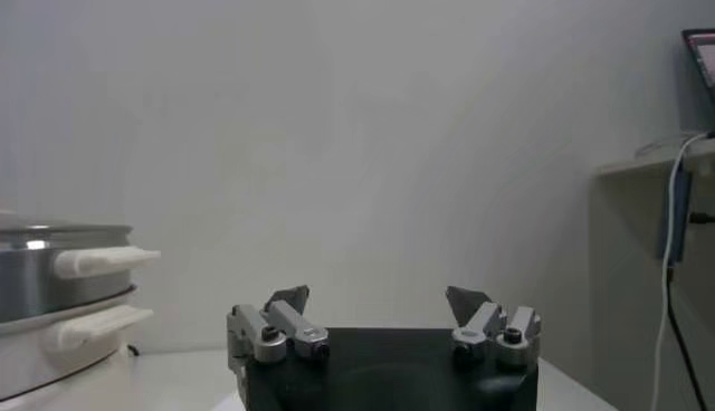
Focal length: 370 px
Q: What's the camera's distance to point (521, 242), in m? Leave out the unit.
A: 0.731
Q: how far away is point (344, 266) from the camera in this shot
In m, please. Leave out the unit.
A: 0.684
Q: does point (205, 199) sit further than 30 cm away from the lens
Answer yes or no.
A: Yes.
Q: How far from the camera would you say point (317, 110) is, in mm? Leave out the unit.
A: 681
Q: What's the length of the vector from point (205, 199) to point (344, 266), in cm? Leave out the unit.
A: 28.0
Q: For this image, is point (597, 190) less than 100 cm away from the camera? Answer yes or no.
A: Yes.
